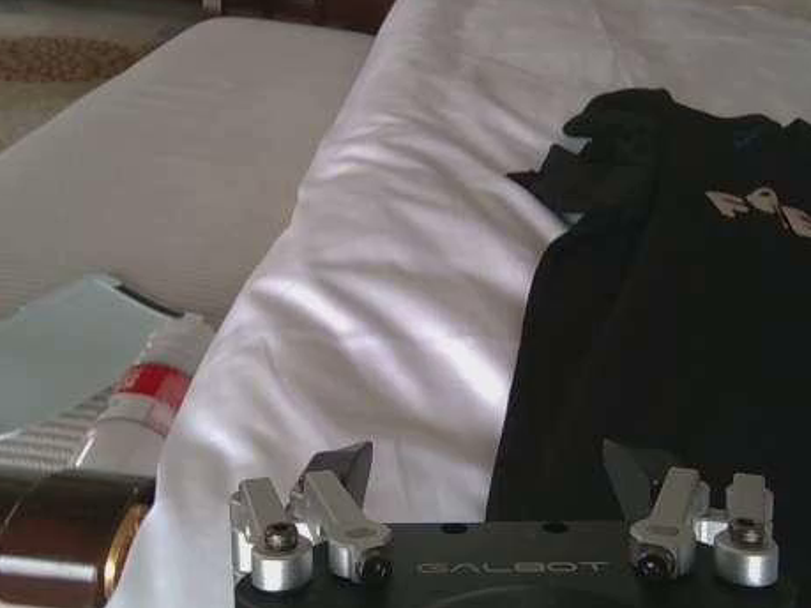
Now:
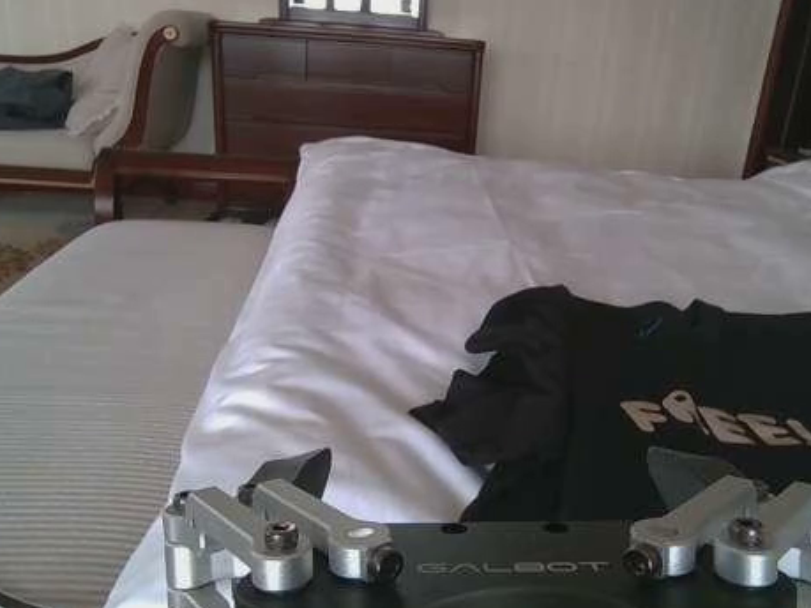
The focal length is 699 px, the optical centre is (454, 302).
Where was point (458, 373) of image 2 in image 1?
[554, 147]
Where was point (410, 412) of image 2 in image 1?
[506, 175]
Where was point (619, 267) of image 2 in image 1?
[723, 88]
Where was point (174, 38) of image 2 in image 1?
out of view
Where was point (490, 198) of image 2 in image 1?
[598, 14]
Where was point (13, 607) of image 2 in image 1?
[157, 308]
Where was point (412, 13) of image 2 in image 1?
out of view
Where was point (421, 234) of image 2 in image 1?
[525, 38]
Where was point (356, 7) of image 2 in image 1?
out of view
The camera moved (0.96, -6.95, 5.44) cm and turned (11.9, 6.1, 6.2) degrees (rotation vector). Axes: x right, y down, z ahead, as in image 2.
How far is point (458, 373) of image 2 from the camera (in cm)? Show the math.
Match in image 1: (554, 147)
Lens distortion: small
With the camera's turn undone = (554, 147) rotated by (-11.9, -6.1, -6.2) degrees = (468, 290)
Parallax in y = 290 − 373 = -83 px
Pixels from centre = 290 − 302 = -12 px
Depth = (focal length × move down − pixels from centre × move ahead) ÷ parallax = (699 × (-6.95) − (-12) × 5.44) ÷ (-83) = (-4858.05 − (-65.28)) ÷ (-83) = -4792.77 ÷ (-83) = 57.7 cm
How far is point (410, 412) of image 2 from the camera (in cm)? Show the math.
Match in image 1: (506, 175)
Lens distortion: small
With the camera's turn undone = (506, 175) rotated by (-11.9, -6.1, -6.2) degrees = (425, 321)
Parallax in y = 321 − 412 = -91 px
Pixels from centre = 321 − 302 = 19 px
Depth = (focal length × move down − pixels from centre × move ahead) ÷ parallax = (699 × (-6.95) − 19 × 5.44) ÷ (-91) = (-4858.05 − 103.36) ÷ (-91) = -4961.41 ÷ (-91) = 54.5 cm
